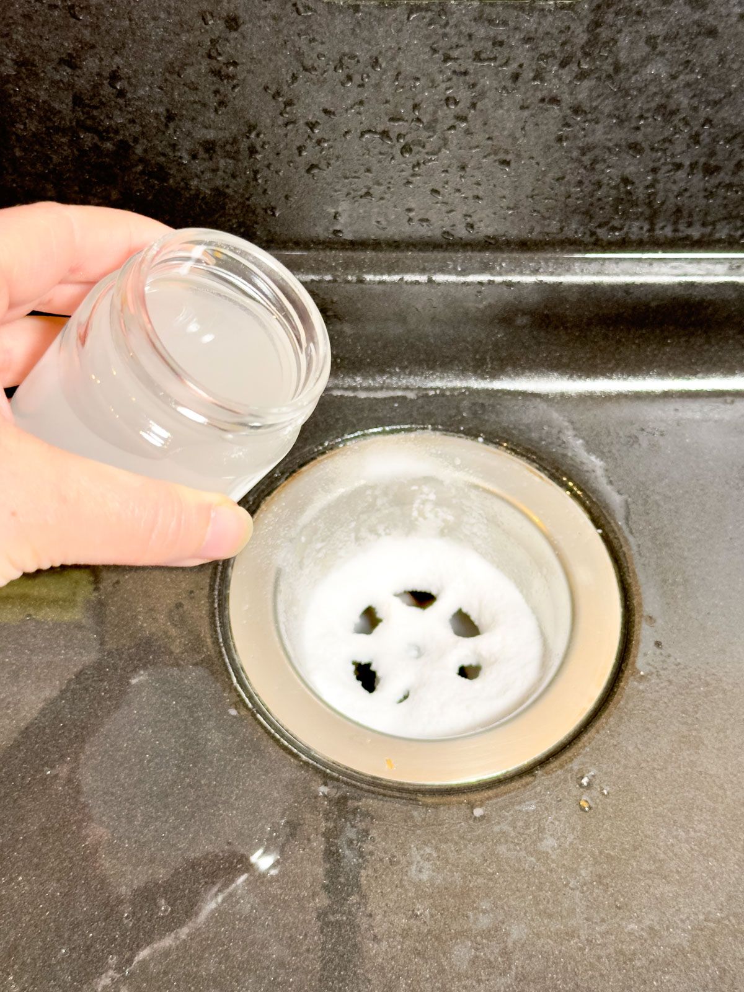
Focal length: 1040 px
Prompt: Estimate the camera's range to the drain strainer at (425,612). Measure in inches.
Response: I'd estimate 13 inches.

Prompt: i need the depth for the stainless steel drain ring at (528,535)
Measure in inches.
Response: Around 12 inches.

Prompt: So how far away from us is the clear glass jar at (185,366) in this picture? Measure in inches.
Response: I'd estimate 10 inches.

